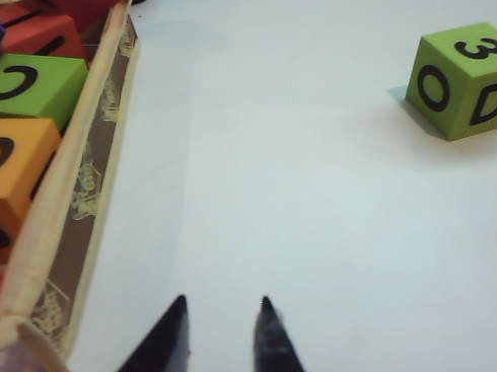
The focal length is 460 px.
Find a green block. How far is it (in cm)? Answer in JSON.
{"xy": [473, 73], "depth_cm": 25.8}
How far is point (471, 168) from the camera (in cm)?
27.3
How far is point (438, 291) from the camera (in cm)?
21.4
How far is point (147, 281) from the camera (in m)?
0.22
